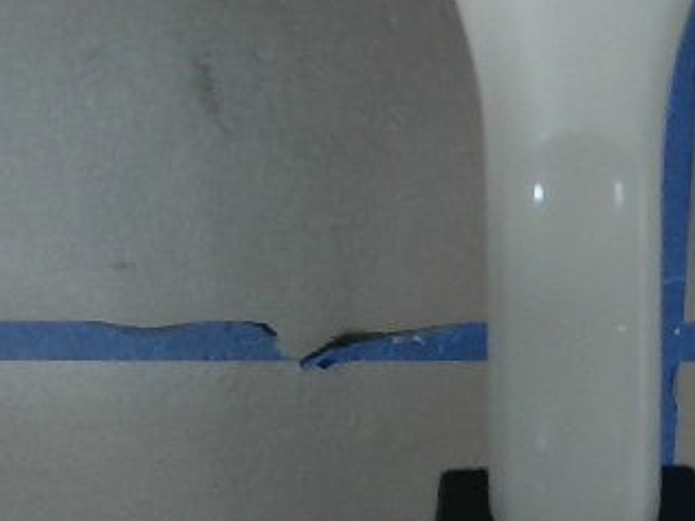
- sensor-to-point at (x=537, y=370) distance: 13.2 cm
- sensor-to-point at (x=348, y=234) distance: 21.7 cm
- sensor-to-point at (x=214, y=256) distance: 22.4 cm
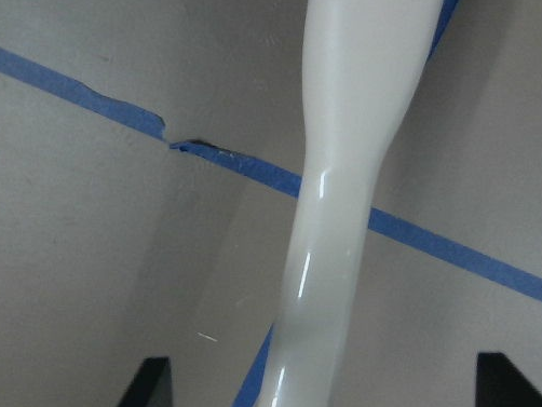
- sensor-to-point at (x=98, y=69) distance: 20.7 cm
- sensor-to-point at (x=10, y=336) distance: 26.3 cm
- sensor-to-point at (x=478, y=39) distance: 18.5 cm
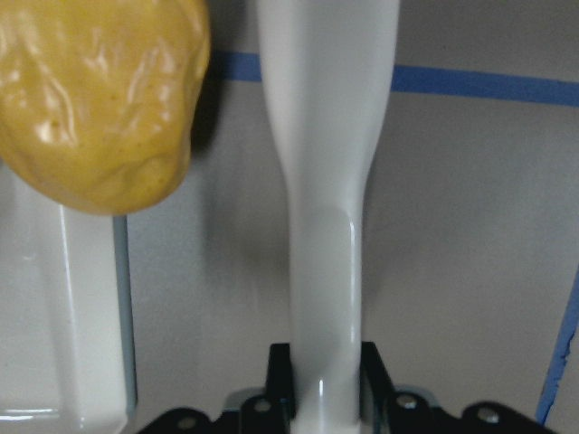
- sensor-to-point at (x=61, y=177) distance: 11.8 cm
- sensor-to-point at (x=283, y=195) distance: 17.1 cm
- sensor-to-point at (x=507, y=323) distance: 21.0 cm
